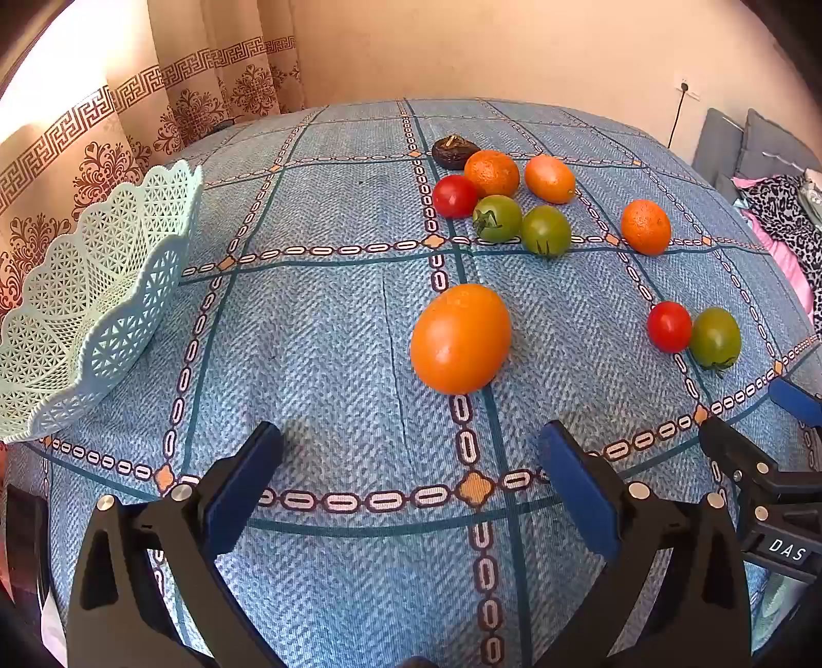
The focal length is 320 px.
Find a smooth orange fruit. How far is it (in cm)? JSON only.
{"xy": [461, 339], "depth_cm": 10.2}
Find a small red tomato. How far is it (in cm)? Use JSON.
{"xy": [669, 321], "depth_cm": 11.6}
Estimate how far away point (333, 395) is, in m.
0.123
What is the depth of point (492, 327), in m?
0.106
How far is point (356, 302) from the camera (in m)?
0.149
